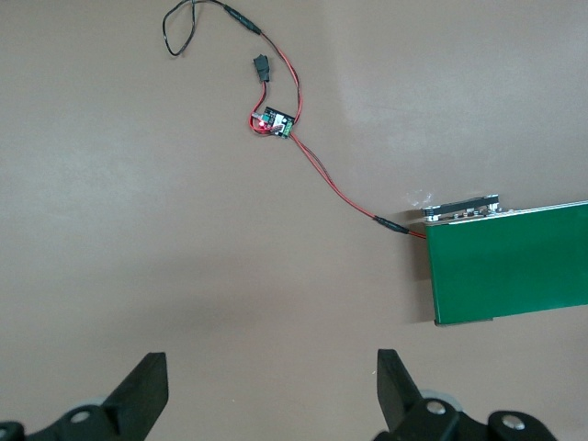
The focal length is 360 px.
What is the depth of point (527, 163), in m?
0.553
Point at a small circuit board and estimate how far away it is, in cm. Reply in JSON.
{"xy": [272, 118], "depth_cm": 55.0}
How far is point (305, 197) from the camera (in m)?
0.575
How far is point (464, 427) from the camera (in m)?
0.100
